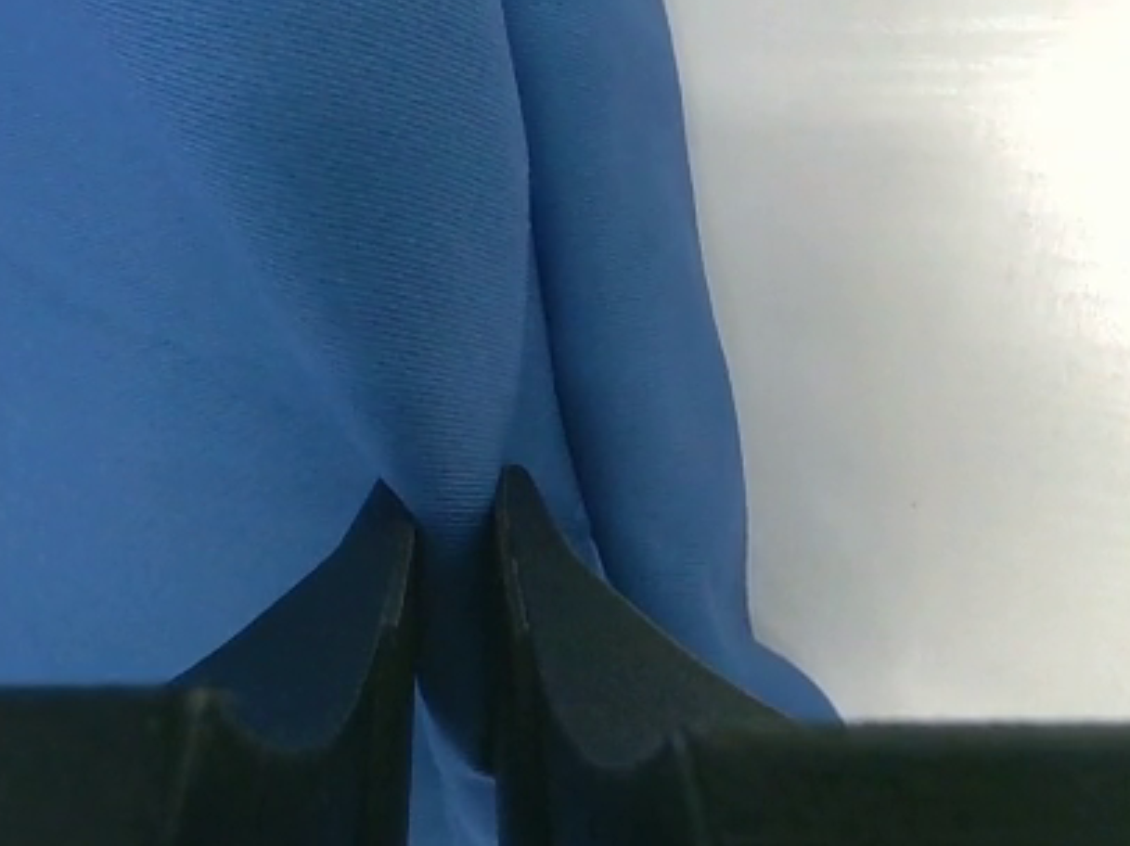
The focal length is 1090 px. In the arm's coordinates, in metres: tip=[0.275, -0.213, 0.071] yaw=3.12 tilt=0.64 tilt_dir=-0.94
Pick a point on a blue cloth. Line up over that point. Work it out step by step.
Blue cloth: pixel (168, 73)
Where the gripper would land: (597, 367)
Gap right in the picture: about -0.025 m
Gap up in the picture: about 0.058 m
Picture right, in the arm's axes = (cos(yaw), sin(yaw)) = (cos(3.12), sin(3.12)) = (-1.000, 0.022)
Picture up, in the arm's axes = (-sin(yaw), cos(yaw)) = (-0.022, -1.000)
Move = gap right * picture right + gap up * picture up = -0.025 * (-1.000, 0.022) + 0.058 * (-0.022, -1.000) = (0.024, -0.059) m
Target = tip + move = (0.275, -0.213) + (0.024, -0.059) = (0.299, -0.272) m
Length of the move = sqrt(0.024^2 + (-0.059)^2) = 0.064 m
Lined up to begin with (within 0.02 m)? 0.064 >= 0.02, so no
